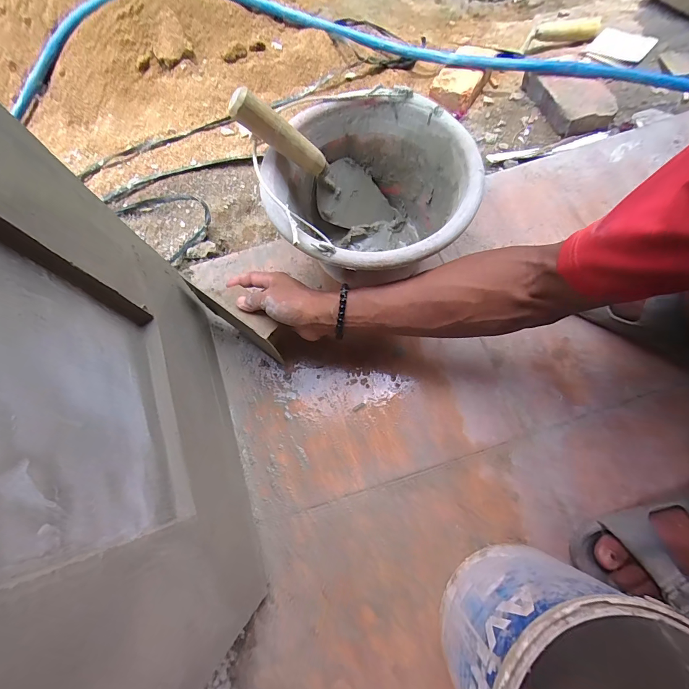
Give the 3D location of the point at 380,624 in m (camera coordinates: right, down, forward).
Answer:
(0.039, 0.310, 0.399)

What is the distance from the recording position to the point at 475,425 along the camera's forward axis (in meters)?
0.464

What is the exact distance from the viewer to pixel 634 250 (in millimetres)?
252

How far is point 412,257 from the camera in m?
0.373

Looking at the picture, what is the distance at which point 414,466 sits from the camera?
45.3 cm

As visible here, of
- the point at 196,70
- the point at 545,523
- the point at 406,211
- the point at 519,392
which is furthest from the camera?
the point at 196,70

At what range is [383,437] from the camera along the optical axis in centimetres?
46.6

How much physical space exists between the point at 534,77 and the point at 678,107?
24.2 centimetres

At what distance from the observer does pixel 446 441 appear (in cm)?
46.0

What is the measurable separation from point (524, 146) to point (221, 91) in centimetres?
55.4

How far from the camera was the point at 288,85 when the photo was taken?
0.672 meters

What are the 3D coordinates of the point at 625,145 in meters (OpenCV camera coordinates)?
(0.452, -0.319, 0.577)

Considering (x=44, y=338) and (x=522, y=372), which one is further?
(x=522, y=372)

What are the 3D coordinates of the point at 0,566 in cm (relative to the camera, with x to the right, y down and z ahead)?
(-15.9, 10.2, 16.6)

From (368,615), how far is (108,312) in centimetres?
41.6

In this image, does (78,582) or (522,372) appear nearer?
(78,582)

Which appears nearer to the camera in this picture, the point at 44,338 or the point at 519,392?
the point at 44,338

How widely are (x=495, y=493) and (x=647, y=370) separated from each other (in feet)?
0.850

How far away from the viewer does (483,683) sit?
0.262 m

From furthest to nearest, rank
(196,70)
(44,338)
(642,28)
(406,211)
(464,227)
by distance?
(642,28) → (196,70) → (406,211) → (464,227) → (44,338)

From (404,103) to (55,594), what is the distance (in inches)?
21.10

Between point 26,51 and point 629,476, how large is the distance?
1.215 metres

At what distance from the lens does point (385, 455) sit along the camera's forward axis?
45.9cm
